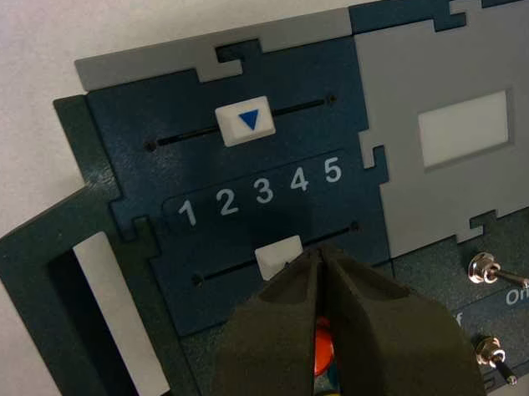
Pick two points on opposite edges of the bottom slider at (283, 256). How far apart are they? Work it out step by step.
Physical size ≈ 1.9 cm
Edge pixels: (258, 265), (302, 250)
Apparent size = sqrt((302 - 258)^2 + (265 - 250)^2) = 46 px
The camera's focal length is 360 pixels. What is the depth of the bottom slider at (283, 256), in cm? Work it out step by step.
Distance = focal length * physical size / apparent size = 360 * 1.9 / 46 = 14.9 cm
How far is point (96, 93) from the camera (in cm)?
12.0
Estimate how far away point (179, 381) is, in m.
0.152
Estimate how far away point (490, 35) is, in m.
0.159
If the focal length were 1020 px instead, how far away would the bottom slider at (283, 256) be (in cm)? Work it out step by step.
Distance = focal length * physical size / apparent size = 1020 * 1.9 / 46 = 42.1 cm
